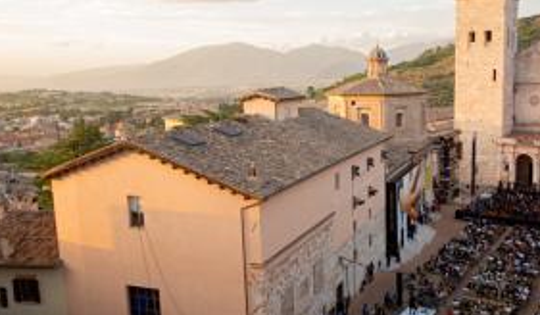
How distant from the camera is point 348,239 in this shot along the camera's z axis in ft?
76.1

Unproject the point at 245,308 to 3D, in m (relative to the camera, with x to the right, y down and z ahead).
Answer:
(-0.64, 4.54, 16.28)

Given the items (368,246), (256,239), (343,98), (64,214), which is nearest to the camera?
(256,239)

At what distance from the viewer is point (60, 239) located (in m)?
19.1

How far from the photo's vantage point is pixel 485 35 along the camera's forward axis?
36.9m

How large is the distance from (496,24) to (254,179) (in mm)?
27730

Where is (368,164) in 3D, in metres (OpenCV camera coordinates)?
(4.89, 0.33, 25.35)

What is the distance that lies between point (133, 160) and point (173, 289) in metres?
4.25

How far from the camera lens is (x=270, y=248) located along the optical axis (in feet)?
54.2

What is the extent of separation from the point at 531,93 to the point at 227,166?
31.6 m

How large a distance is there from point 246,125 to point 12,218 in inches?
367

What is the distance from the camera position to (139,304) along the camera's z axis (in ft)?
59.7

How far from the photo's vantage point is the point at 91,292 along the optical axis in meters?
18.8

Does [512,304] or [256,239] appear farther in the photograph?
[512,304]

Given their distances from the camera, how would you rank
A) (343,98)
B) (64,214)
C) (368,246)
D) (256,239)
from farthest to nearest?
(343,98) > (368,246) > (64,214) > (256,239)

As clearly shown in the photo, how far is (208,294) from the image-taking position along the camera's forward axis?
16.8 metres

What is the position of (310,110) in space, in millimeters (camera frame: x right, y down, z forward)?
(2232, -2457, 27351)

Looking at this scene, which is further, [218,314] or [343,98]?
[343,98]

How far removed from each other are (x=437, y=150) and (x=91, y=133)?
27.1 metres

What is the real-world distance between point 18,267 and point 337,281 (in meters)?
11.6

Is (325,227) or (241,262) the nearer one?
(241,262)

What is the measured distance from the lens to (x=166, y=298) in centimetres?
1763

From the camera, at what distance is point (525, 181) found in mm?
39133
